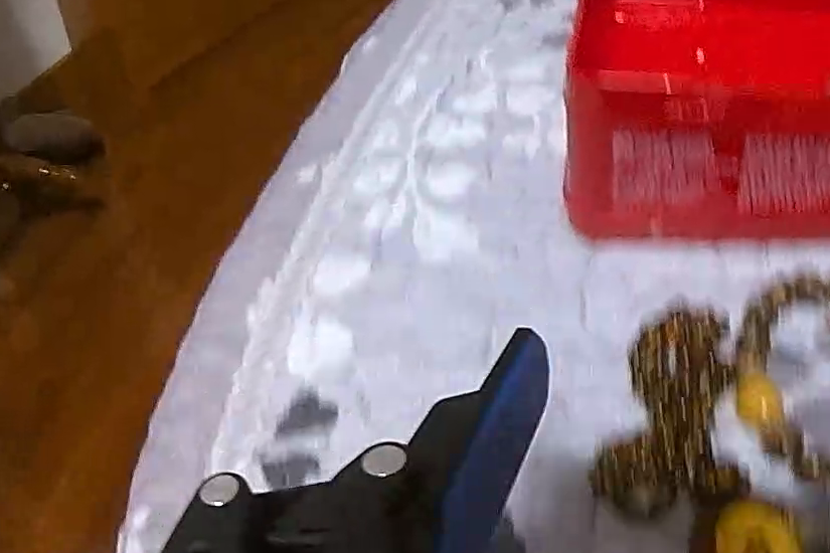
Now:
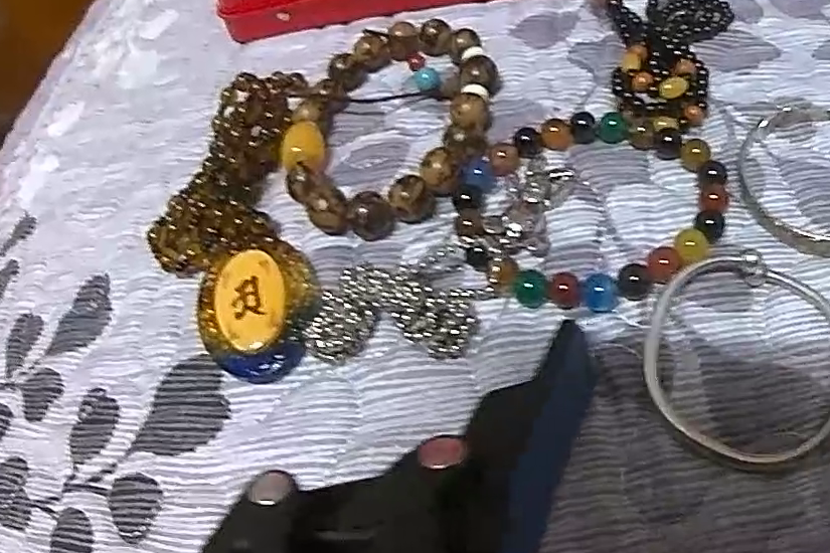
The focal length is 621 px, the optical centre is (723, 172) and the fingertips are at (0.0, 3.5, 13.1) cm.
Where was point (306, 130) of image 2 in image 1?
[761, 382]
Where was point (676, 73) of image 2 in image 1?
out of view
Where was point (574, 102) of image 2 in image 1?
out of view
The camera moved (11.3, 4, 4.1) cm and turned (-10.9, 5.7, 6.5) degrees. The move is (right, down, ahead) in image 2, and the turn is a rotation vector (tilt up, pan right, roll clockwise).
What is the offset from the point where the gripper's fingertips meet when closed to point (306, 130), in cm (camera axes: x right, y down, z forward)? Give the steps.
In image 1: (761, 382)
Lens distortion: too large to triangulate
Depth ≈ 14.2 cm
Right of the camera ≈ -11.5 cm
Down from the camera ≈ -1.2 cm
Offset = (right, down, depth) - fingertips = (-11.5, -1.2, 14.2) - (0.0, 3.5, 13.1) = (-11.5, -4.7, 1.1) cm
Between the fingers? no
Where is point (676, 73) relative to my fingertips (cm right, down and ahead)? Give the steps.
In image 1: out of view, so can't triangulate
Depth ≈ 16.8 cm
Right of the camera = (x - centre x) × depth / focal length = (676 - 723) × 16.8 / 621 = -1.3 cm
Down from the camera = (y - centre y) × depth / focal length = (73 - 172) × 16.8 / 621 = -2.7 cm
Offset = (right, down, depth) - fingertips = (-1.3, -2.7, 16.8) - (0.0, 3.5, 13.1) = (-1.3, -6.2, 3.7) cm
Between the fingers? no
